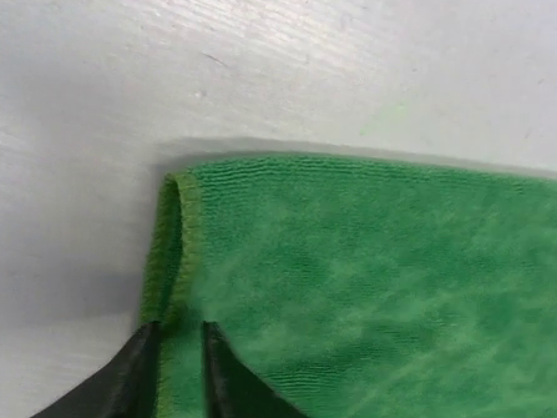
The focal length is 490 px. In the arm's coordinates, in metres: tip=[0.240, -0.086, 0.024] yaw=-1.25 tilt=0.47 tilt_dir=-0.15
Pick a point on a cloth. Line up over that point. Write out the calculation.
Cloth: at (395, 293)
Spot straight below the gripper: (178, 317)
Offset right in the picture ≈ 0.081 m
Offset up in the picture ≈ -0.004 m
Picture right, in the arm's axes = (cos(yaw), sin(yaw)) = (cos(-1.25), sin(-1.25)) = (0.315, -0.949)
Picture up, in the arm's axes = (-sin(yaw), cos(yaw)) = (0.949, 0.315)
Move = offset right × picture right + offset up × picture up = 0.081 × (0.315, -0.949) + (-0.004) × (0.949, 0.315) = (0.022, -0.078) m
New position = tip + move = (0.240, -0.086) + (0.022, -0.078) = (0.262, -0.164) m
Distance to move = √(0.022² + (-0.078)²) = 0.081 m
Lined up already (within 0.02 m)? 0.081 ≥ 0.02, so no
